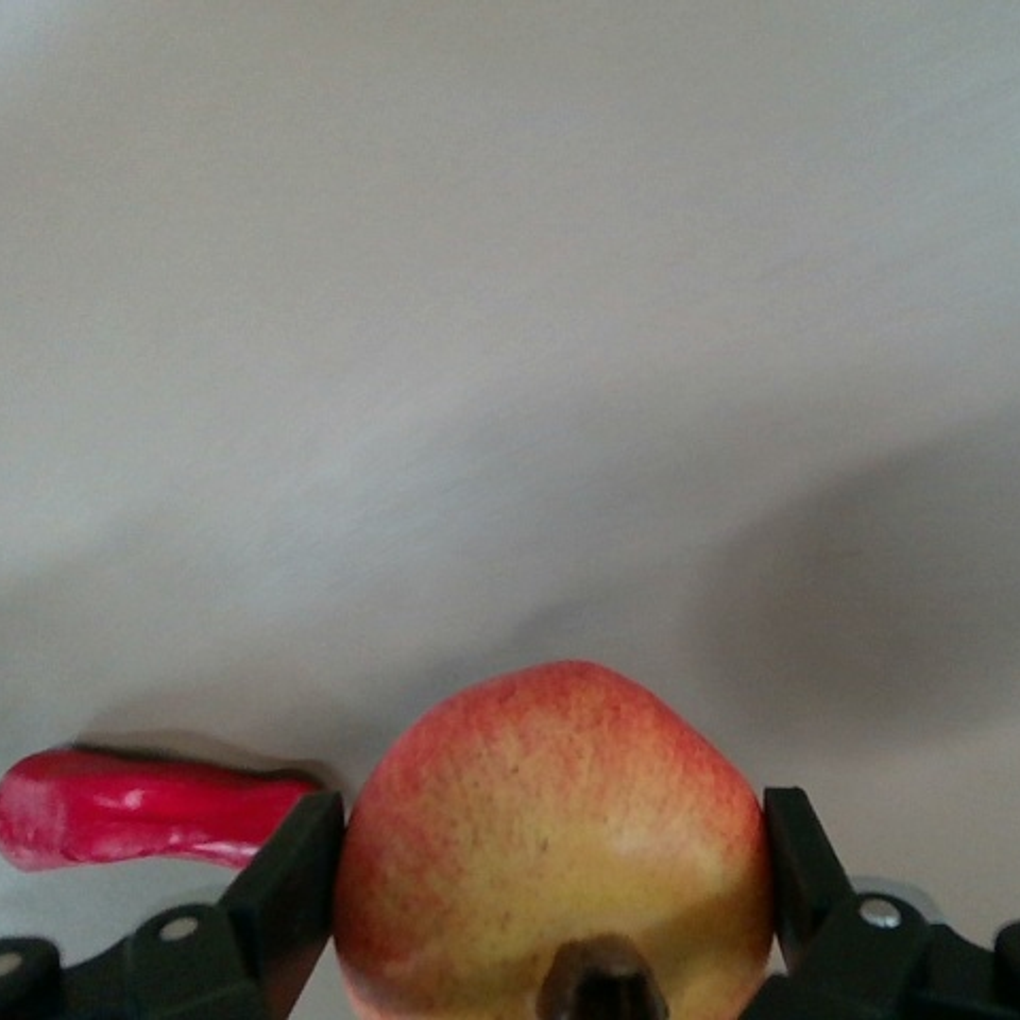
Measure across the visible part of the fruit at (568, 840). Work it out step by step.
Actual span: about 6.9 cm
Opposite edges: (345, 840), (763, 840)
Span in pixels = 763 - 345 = 418 px
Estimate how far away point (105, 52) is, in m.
0.244
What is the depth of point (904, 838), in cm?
23.0
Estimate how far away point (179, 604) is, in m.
0.283
